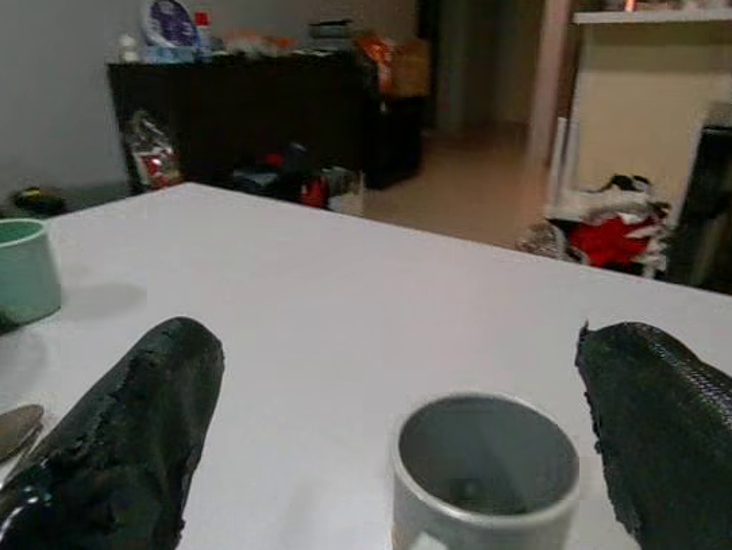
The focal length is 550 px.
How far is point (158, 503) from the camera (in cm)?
7.1
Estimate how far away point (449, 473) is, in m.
0.27
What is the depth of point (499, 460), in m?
0.27
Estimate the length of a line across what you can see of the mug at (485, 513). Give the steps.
Real span ~ 6.9 cm
Opposite edges: (394, 510), (571, 516)
Span in pixels = sqrt((571 - 394)**2 + (516 - 510)**2) = 177 px
